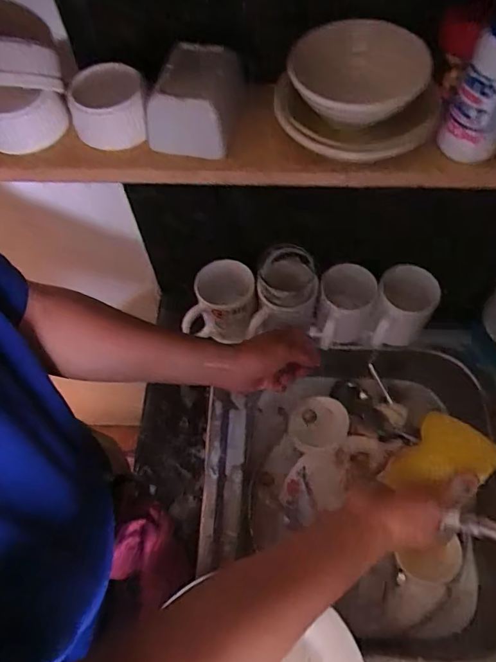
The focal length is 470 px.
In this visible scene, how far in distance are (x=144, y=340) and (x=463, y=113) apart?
37.4 cm

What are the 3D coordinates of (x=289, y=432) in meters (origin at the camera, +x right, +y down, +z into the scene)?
(0.062, 0.151, 0.701)

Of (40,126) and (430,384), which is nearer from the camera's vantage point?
(40,126)

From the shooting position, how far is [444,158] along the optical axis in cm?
36.4

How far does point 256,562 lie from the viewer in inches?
15.91

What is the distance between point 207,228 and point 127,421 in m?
0.83

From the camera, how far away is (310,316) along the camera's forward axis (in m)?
0.68

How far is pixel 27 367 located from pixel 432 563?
542 millimetres

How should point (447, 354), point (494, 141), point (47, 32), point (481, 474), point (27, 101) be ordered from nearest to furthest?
point (494, 141), point (27, 101), point (47, 32), point (481, 474), point (447, 354)

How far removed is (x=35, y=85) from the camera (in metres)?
0.37

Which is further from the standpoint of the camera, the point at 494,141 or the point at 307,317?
the point at 307,317

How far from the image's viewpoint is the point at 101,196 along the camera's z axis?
0.57 m

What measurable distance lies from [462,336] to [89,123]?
562mm

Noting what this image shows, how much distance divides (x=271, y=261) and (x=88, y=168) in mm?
279

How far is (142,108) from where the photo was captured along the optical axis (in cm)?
36.9

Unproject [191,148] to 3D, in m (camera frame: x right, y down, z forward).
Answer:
(-0.045, -0.147, 0.379)

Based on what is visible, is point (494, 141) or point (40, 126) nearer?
point (494, 141)

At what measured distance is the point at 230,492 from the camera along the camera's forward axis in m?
0.61

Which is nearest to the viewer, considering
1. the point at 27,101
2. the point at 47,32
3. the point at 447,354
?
the point at 27,101

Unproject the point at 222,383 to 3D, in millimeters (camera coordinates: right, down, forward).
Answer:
(-30, 63, 563)

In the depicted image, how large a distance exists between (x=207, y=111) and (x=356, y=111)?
0.356 feet

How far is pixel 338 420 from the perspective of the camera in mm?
687

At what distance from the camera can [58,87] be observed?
38.1cm
